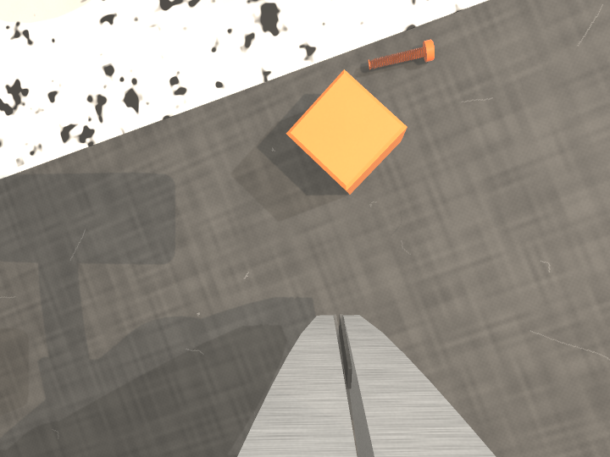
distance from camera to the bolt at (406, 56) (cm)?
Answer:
15.5 cm from the camera.
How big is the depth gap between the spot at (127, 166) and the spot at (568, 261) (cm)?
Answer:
Roughly 2.7 cm farther from the camera.
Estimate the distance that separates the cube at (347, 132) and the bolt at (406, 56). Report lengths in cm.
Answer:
Roughly 4.6 cm.
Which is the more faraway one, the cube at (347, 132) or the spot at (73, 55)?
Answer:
The spot at (73, 55) is the farther one.
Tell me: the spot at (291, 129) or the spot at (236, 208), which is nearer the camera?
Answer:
The spot at (291, 129) sits closer.
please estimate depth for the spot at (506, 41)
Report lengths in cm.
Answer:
Roughly 15.4 cm from the viewpoint.
